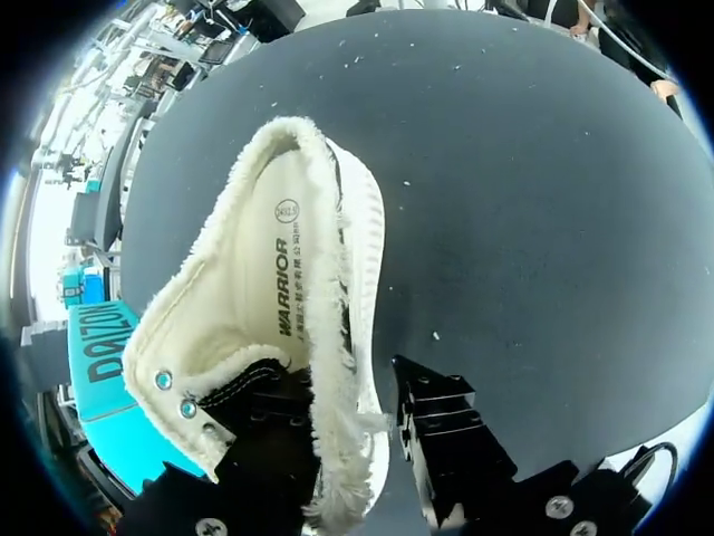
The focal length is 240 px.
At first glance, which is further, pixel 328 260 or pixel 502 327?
pixel 502 327

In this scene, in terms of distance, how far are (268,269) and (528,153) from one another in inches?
6.04

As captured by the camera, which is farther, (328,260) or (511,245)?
(511,245)

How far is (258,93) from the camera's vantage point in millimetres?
151

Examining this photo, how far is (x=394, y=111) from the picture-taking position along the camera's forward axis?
0.12 metres

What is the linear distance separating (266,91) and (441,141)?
161 mm

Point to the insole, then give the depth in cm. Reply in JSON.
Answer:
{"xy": [269, 290], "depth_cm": 10.7}

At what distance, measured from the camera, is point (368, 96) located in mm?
122

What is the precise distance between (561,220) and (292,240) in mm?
141

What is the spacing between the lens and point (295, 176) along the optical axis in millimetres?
99

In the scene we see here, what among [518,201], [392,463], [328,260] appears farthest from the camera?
[392,463]

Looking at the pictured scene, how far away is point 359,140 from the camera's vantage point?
0.12 m

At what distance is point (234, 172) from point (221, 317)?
2.81 inches

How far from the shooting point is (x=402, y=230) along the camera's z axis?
4.68 inches

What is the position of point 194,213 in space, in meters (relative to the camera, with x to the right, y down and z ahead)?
(-0.155, -0.055, 0.172)

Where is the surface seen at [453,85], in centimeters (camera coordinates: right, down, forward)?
(5.7, -11.9, 10.5)

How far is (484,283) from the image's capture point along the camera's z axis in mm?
107

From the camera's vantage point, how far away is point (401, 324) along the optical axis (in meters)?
0.12
